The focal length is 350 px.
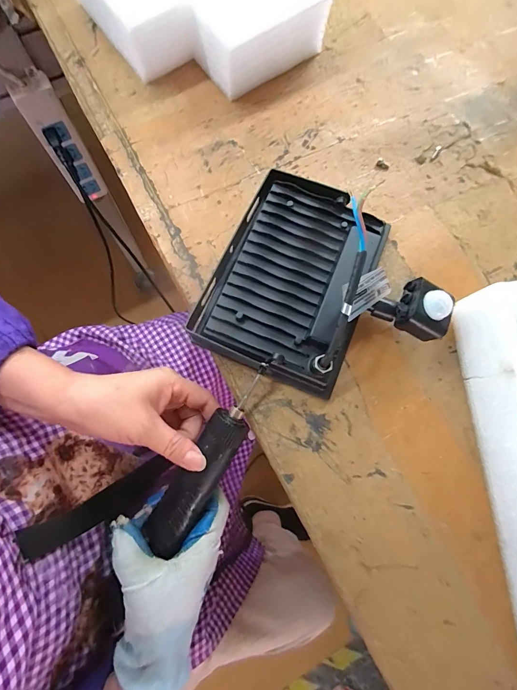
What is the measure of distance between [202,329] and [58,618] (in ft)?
0.817

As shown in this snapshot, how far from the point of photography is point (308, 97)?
37.9cm

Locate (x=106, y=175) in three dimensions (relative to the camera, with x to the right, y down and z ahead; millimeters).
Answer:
(-374, -418, 836)

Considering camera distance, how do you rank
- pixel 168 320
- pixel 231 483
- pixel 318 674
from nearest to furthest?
pixel 168 320 < pixel 231 483 < pixel 318 674

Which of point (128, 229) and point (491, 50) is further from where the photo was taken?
point (128, 229)

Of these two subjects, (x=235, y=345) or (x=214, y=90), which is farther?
(x=214, y=90)

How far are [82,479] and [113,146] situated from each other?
1.080 feet

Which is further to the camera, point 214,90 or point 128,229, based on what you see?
point 128,229

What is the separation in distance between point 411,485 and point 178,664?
0.749ft

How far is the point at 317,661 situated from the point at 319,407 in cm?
104.3

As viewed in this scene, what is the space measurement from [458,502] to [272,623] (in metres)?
0.340

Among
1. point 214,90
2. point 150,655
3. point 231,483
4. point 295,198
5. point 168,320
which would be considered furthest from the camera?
point 231,483

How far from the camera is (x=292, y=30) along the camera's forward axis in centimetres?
33.9

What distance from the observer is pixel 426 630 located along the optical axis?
266 mm

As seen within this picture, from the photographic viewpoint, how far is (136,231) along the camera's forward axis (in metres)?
1.004

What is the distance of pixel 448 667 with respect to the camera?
0.865 ft

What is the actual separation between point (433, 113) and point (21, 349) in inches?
18.58

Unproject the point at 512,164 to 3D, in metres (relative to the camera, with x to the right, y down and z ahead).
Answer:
(0.271, -0.193, 0.375)

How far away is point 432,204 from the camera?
14.19 inches

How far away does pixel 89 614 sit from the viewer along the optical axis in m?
0.303

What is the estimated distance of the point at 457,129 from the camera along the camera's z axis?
0.382 m

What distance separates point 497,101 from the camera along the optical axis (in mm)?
394

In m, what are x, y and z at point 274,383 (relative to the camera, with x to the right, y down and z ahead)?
(0.014, 0.034, 0.305)
